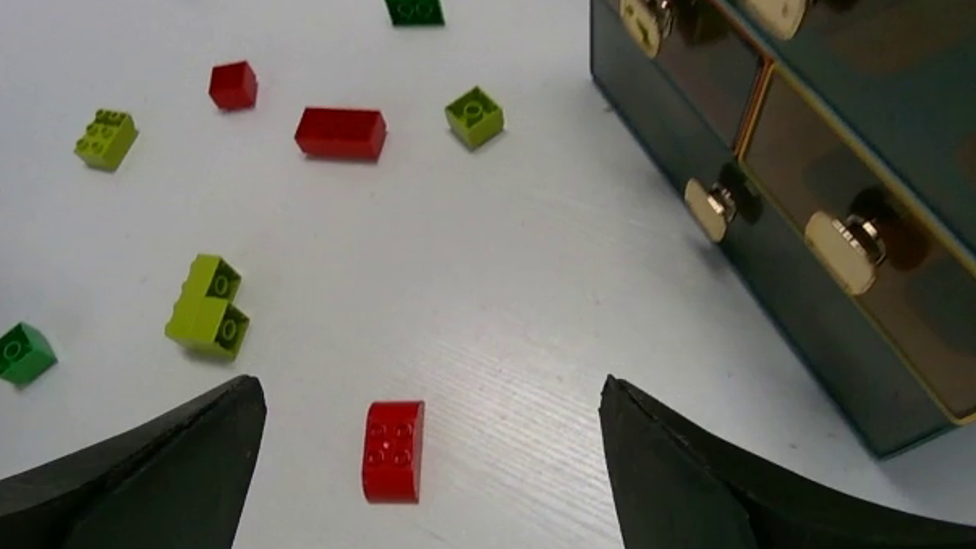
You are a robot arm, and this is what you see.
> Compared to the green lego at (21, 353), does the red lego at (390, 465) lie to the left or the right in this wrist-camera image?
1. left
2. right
2. right
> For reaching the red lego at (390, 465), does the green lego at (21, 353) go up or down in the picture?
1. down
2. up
1. down
